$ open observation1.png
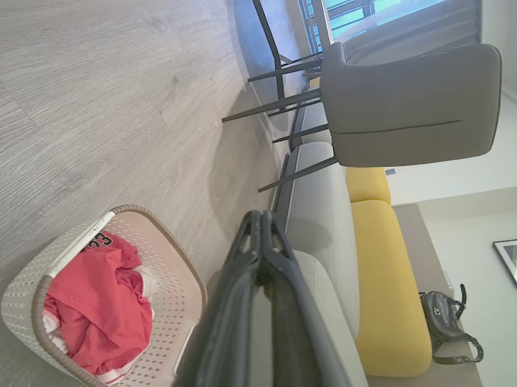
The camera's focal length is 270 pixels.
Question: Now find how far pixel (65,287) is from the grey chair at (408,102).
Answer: approx. 100.8 centimeters

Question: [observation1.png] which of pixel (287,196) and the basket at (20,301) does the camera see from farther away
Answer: pixel (287,196)

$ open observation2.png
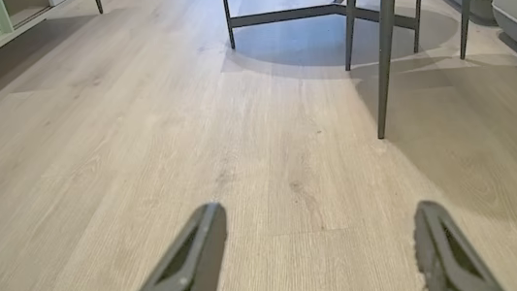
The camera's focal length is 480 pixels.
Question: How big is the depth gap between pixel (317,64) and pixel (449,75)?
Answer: approx. 23.9 centimeters

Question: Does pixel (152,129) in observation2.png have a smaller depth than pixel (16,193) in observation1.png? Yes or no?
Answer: no

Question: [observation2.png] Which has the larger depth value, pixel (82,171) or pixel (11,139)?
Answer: pixel (11,139)

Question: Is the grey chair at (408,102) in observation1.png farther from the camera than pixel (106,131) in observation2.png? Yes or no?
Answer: no

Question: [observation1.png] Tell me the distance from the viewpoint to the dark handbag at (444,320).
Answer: approx. 152.1 centimeters

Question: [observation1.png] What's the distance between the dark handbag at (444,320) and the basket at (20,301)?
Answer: approx. 195.3 centimeters

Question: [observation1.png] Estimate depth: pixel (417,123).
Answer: approx. 86.0 centimeters

